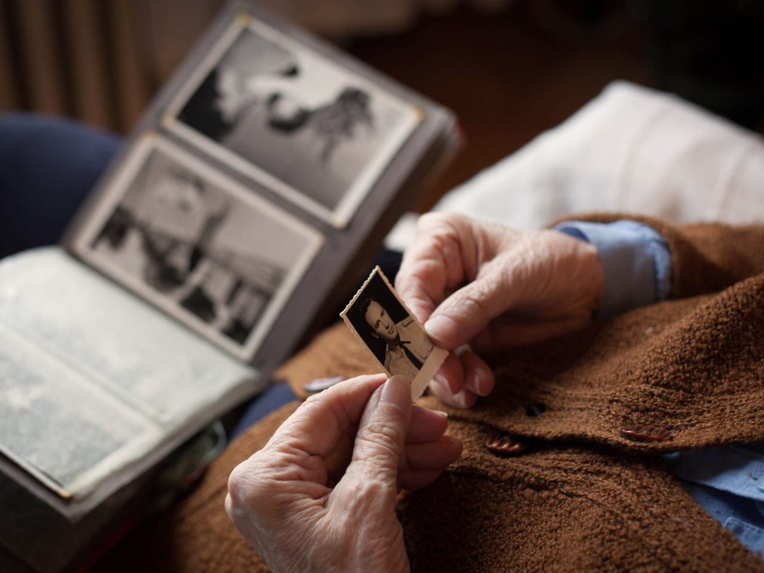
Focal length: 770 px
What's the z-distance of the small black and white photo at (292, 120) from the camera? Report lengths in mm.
about 492 millimetres

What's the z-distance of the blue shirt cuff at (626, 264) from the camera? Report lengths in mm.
about 400 millimetres

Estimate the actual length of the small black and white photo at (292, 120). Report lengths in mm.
about 137 millimetres

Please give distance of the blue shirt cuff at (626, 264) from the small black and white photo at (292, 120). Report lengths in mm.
about 229 millimetres

